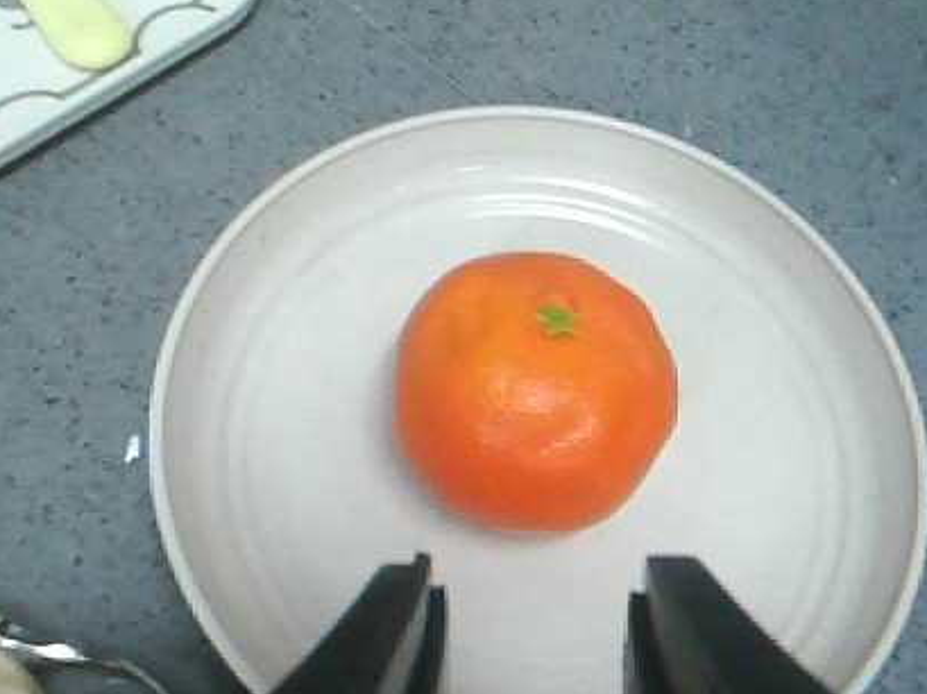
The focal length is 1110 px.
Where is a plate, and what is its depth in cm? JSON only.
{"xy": [264, 536], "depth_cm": 28.0}
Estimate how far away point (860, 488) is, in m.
0.304
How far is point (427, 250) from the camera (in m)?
0.328
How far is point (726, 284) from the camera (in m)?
0.339
